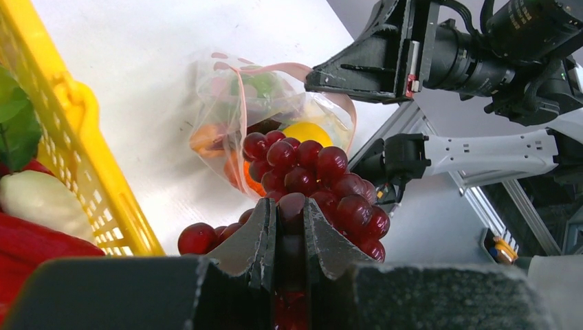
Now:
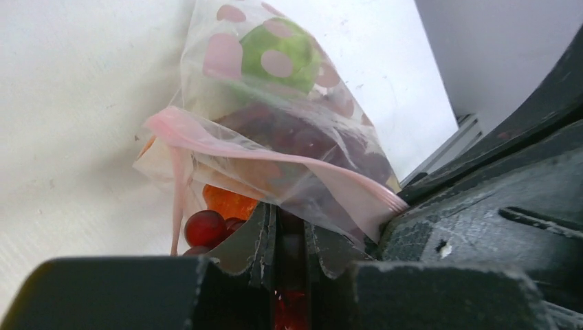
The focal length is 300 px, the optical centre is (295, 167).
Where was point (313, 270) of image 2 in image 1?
on the gripper
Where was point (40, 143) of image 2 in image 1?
[129, 135]
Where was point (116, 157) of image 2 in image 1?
[171, 140]
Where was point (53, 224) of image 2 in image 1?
[142, 182]
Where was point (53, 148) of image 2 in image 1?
[136, 137]
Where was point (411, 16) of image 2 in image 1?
[345, 34]
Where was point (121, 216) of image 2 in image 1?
[180, 176]
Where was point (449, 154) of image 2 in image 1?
[396, 124]
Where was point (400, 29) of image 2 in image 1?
[339, 44]
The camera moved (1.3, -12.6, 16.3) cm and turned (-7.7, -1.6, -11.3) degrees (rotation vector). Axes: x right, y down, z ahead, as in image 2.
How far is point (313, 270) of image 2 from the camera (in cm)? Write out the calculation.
Match in image 1: it moves with the camera, so can't triangulate
Depth ≈ 7.0 cm
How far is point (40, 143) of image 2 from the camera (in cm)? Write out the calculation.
Match in image 1: (129, 135)
Lens distortion: small
Without the rotation = (129, 135) rotated by (7.7, 1.6, 11.3) degrees = (148, 62)
Parallax in x = 148 - 40 = 108 px
Pixels from centre = 148 - 295 = -147 px
Depth = (focal length * move right - pixels from centre * move ahead) / parallax = (300 * 1.3 - (-147) * 16.3) / 108 = (390 - (-2396.1)) / 108 = 2786.1 / 108 = 25.8 cm
